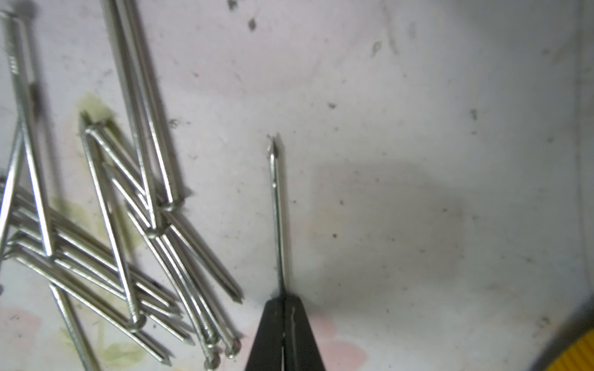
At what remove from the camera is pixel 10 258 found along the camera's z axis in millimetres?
94

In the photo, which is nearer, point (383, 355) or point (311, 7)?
point (311, 7)

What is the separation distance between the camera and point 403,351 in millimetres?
109

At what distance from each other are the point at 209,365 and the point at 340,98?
0.368 feet

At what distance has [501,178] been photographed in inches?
3.08

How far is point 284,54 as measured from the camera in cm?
6.4

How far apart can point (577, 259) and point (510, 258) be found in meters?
0.020

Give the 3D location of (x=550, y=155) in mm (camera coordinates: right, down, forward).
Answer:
(70, -8, 75)

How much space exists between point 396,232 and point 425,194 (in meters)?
0.014

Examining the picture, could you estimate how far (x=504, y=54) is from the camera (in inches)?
2.53

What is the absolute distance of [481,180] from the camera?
0.257 ft

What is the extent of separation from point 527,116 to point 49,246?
153mm

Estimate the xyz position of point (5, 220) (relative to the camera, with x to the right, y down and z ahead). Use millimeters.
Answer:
(-99, 11, 81)

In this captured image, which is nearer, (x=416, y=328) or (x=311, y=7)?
(x=311, y=7)

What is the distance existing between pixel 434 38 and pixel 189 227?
0.088 metres

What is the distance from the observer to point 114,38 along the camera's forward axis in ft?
0.202

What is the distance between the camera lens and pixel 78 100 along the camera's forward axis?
6.9 cm

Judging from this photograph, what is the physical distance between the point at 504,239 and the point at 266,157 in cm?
7.9

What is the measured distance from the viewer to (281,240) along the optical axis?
0.289 feet

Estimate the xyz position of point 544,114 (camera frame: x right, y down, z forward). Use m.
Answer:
(0.065, -0.018, 0.070)

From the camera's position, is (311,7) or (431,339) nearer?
(311,7)
